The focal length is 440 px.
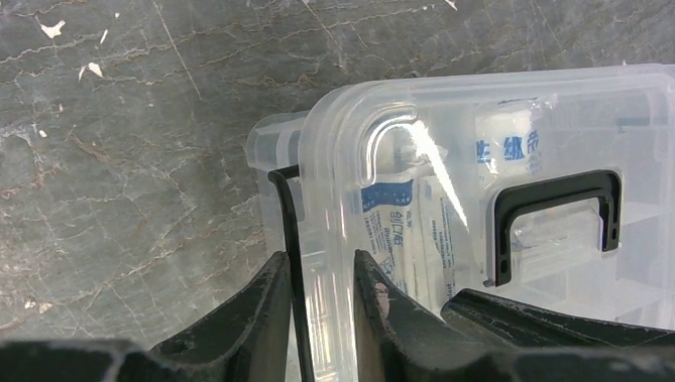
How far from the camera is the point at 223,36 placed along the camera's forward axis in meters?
0.251

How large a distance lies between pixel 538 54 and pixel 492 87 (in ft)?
0.740

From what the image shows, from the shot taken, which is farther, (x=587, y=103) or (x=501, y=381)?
(x=587, y=103)

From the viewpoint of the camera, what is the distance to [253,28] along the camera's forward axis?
0.258 meters

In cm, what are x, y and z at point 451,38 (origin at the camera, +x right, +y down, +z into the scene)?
(8.2, -11.0, 32.0)

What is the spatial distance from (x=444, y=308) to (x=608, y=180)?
0.105 meters

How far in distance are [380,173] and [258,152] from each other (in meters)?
0.120

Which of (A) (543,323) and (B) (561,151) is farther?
(B) (561,151)

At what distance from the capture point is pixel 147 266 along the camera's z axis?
24.5cm

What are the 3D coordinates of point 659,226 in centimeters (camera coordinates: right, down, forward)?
(16.8, 1.9, 23.0)

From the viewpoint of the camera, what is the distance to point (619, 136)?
20.5cm

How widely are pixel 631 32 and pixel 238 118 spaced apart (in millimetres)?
373

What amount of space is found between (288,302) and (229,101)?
162 millimetres

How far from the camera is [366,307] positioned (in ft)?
0.318

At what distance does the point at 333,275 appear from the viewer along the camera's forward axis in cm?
15.5

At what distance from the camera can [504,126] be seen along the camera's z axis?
175 mm

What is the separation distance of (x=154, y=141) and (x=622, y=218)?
0.244 meters

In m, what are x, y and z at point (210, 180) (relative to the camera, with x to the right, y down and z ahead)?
(-0.075, -0.006, 0.255)

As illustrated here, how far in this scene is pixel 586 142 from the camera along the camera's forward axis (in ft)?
0.642

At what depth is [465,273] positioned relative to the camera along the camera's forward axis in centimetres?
17.6

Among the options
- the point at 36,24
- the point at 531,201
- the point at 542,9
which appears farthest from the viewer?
the point at 542,9

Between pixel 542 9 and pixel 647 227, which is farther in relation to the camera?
pixel 542 9

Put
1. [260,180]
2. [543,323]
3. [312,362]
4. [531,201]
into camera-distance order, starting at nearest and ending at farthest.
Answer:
[543,323]
[312,362]
[531,201]
[260,180]
